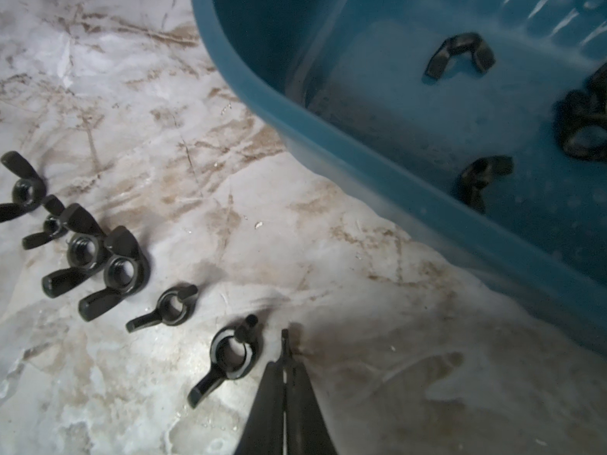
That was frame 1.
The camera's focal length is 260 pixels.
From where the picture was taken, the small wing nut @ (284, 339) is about 11.0 cm away.
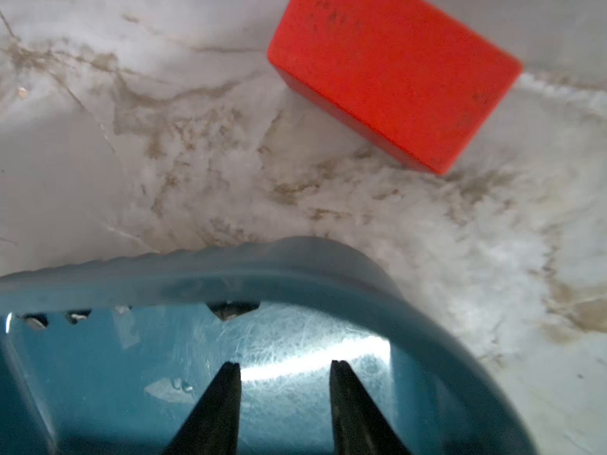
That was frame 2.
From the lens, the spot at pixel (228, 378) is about 8.1 cm away.
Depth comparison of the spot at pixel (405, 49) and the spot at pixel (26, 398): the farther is the spot at pixel (26, 398).
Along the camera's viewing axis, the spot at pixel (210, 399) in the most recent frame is 7.2 cm out.
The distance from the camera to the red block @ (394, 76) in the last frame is 6.7 cm.
